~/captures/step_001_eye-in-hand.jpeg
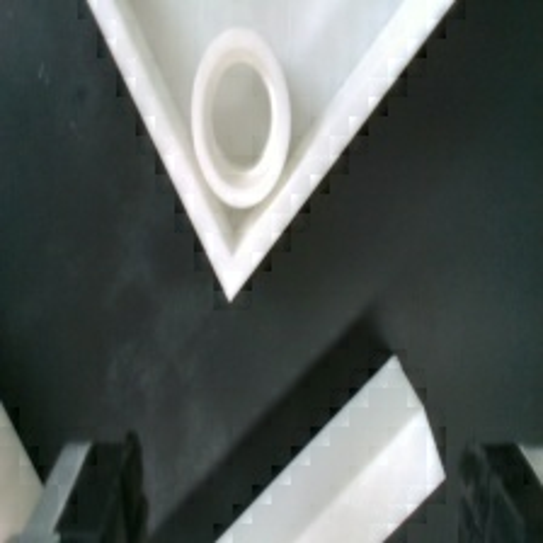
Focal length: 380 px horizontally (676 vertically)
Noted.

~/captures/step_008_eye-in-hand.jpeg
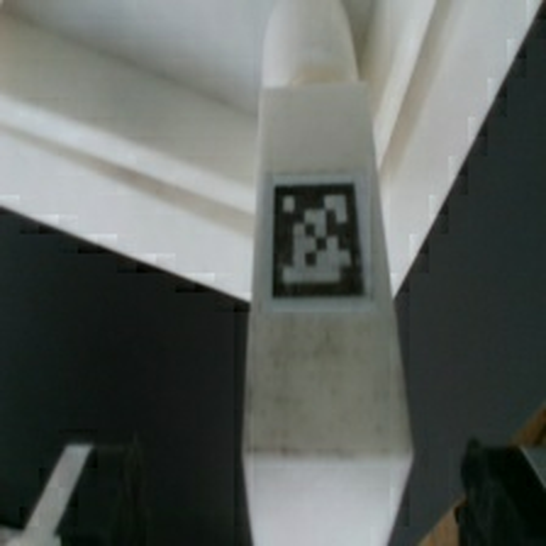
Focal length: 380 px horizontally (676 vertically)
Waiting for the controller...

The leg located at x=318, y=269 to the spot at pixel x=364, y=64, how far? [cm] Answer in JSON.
{"value_cm": 7.6}
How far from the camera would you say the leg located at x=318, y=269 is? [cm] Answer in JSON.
{"value_cm": 8.5}
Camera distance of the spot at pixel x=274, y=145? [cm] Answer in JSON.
{"value_cm": 10.1}
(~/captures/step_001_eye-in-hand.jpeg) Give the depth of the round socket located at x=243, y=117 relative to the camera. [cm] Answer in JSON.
{"value_cm": 15.3}
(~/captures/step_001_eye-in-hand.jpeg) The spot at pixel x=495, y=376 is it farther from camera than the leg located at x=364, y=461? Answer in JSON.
{"value": true}
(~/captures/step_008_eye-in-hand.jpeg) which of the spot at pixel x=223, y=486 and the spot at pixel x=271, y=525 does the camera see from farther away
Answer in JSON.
{"value": "spot at pixel x=223, y=486"}
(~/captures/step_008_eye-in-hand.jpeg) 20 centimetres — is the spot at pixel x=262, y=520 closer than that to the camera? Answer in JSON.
{"value": true}
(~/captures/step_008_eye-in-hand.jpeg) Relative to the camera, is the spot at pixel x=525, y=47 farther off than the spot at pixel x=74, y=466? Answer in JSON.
{"value": true}
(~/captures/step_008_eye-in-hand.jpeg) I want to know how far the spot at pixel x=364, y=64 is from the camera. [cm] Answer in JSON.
{"value_cm": 14.3}
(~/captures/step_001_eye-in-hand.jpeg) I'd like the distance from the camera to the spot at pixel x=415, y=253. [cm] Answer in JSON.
{"value_cm": 16.8}
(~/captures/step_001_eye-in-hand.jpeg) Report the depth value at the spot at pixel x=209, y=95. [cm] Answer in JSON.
{"value_cm": 13.1}
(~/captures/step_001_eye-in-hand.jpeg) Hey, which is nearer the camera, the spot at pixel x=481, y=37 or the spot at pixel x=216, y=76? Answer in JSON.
{"value": "spot at pixel x=216, y=76"}
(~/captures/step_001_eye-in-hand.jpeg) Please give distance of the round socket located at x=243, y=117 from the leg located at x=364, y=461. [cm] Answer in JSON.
{"value_cm": 9.1}
